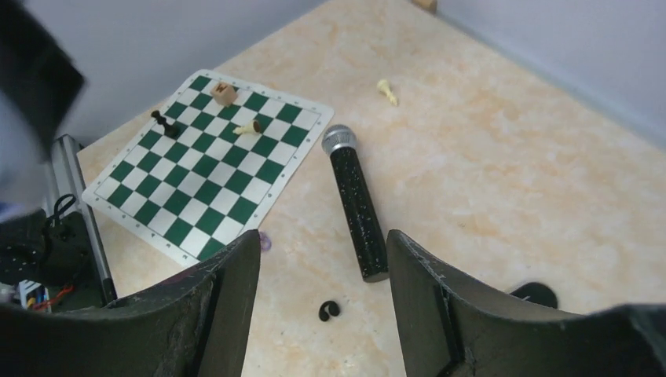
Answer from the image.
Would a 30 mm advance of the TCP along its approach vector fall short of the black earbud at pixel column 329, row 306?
yes
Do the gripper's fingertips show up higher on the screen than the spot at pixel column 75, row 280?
yes
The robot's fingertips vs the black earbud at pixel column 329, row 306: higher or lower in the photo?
higher
